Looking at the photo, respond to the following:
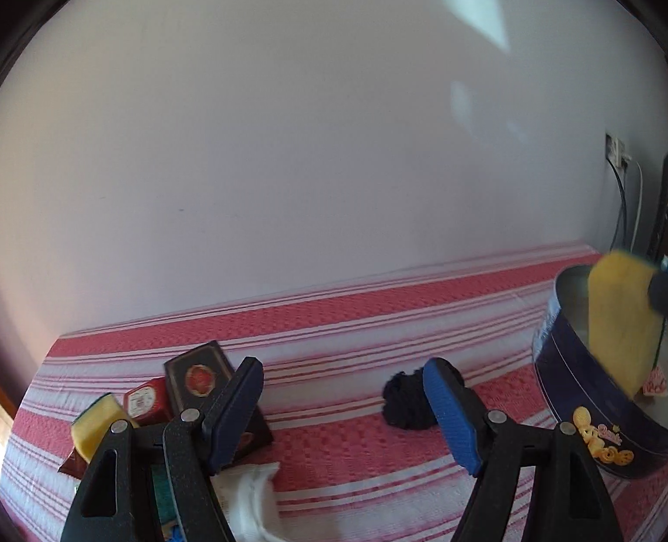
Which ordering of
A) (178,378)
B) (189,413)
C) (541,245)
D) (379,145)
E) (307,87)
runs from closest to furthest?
(189,413)
(178,378)
(307,87)
(379,145)
(541,245)

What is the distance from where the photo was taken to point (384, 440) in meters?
0.171

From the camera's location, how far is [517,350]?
228mm

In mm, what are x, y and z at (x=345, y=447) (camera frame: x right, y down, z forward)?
(8, 131, 170)

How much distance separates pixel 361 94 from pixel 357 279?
256mm

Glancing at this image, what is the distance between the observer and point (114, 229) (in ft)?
1.039

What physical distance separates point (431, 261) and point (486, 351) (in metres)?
0.190

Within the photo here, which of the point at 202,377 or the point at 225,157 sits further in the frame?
the point at 225,157

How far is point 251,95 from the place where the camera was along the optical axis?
264 mm

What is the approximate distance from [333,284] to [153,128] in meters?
0.343

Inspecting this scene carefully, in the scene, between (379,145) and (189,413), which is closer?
(189,413)

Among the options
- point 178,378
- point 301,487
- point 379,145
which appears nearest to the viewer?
point 301,487

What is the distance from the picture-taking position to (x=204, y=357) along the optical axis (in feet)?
0.637

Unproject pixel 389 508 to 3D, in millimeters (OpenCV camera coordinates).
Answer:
(36, 154, 121)

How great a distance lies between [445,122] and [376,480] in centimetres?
39.7

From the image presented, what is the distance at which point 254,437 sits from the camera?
0.157m

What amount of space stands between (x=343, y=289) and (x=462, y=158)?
253 mm

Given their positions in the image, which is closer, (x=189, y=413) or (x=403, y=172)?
(x=189, y=413)

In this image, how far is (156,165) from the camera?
0.287 metres

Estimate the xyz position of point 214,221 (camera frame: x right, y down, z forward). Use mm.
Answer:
(-161, -69, 337)

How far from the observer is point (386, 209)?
1.158 feet

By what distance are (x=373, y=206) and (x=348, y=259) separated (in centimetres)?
8.4

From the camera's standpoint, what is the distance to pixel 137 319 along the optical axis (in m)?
0.350
